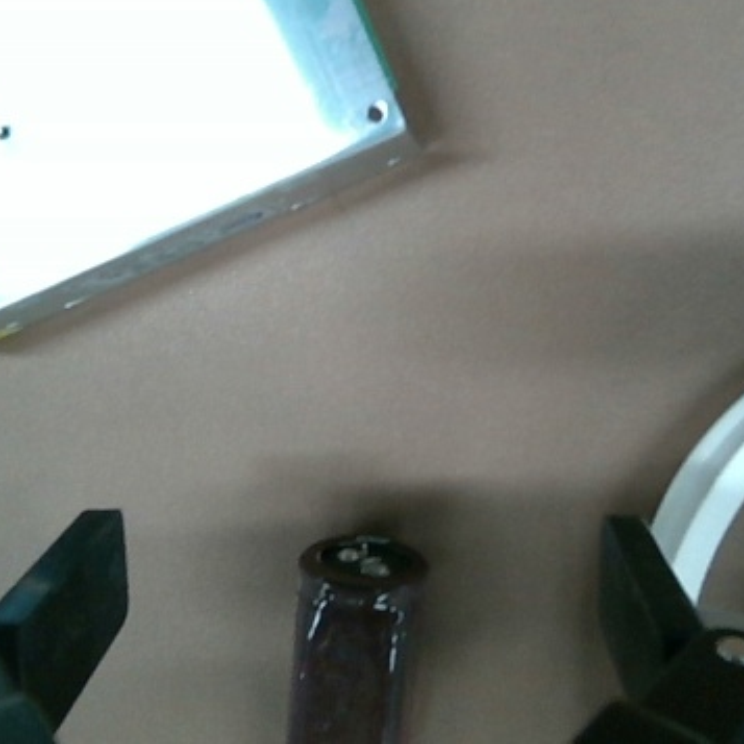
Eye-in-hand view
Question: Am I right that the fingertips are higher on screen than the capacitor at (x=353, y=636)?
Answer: yes

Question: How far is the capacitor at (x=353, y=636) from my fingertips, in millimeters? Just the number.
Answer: 25

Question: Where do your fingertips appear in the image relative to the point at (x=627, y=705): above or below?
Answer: above

